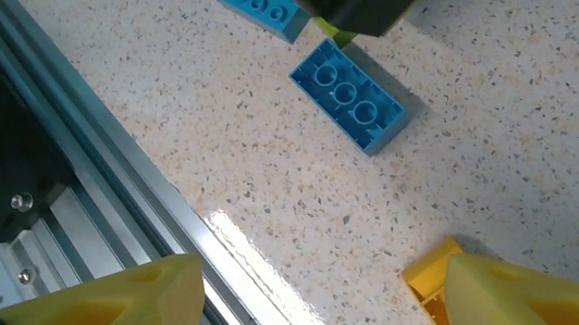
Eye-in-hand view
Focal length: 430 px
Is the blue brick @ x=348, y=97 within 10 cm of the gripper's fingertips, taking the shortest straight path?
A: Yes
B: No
B
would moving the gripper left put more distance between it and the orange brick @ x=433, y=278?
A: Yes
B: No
A
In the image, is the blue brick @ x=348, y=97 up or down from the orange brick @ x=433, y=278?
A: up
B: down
A
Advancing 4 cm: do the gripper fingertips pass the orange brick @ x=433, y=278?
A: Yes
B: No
B
